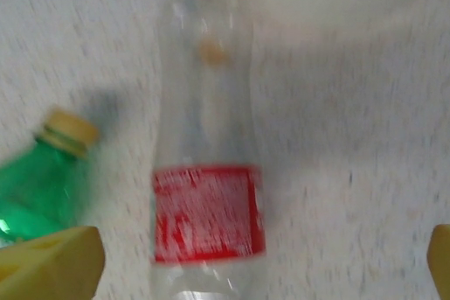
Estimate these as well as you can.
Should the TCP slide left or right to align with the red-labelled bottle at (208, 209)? left
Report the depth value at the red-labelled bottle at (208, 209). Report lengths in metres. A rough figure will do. 0.16 m
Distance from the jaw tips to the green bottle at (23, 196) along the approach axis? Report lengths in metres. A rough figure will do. 0.07 m
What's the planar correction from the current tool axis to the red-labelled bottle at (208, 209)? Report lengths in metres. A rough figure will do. left 0.03 m and down 0.04 m
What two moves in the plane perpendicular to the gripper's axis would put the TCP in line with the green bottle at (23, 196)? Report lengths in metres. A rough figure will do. left 0.13 m and down 0.04 m
